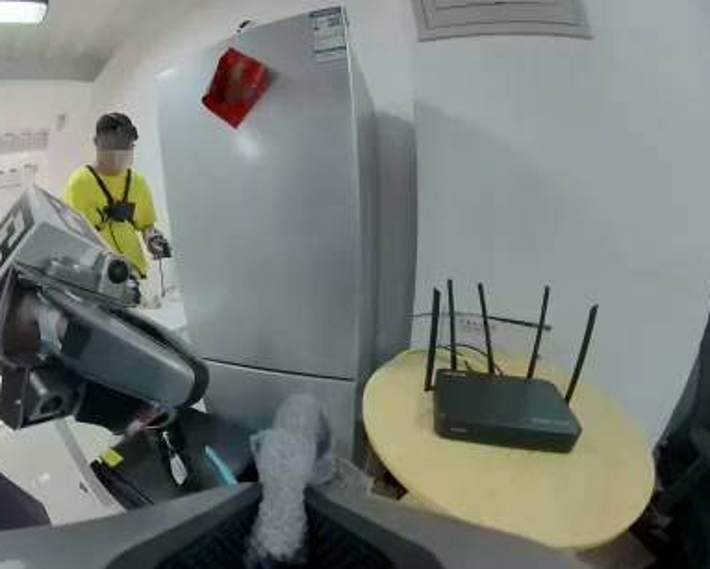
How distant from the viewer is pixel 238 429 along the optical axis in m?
0.701

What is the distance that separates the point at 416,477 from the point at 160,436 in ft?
1.743

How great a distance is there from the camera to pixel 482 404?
455 millimetres

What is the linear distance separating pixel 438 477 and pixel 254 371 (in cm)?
53.4

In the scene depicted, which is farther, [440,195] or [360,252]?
[440,195]

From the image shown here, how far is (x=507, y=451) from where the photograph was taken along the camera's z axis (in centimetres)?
39.3

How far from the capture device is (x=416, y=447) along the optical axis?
403 mm

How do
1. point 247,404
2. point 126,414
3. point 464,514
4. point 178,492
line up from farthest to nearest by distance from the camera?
point 247,404 > point 178,492 > point 464,514 > point 126,414

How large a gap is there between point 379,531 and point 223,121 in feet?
2.439

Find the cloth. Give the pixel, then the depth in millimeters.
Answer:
(288, 466), 86 millimeters

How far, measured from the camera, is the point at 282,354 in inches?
26.51

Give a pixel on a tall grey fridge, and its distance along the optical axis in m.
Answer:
(273,193), 0.595 m

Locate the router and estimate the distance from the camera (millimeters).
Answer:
[507,410], 438 millimeters

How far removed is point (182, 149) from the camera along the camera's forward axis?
1.988 feet

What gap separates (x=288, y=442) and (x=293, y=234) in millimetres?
551

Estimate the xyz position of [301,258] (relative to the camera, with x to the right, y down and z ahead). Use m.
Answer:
(-0.115, -0.059, 0.615)

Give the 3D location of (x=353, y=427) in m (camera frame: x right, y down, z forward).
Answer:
(0.009, 0.368, 0.675)

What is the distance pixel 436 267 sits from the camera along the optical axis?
2.814 ft

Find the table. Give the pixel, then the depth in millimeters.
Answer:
(514, 477), 340 millimeters

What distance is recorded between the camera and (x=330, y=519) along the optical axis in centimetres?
6.5

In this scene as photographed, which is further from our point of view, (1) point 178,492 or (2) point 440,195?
(2) point 440,195
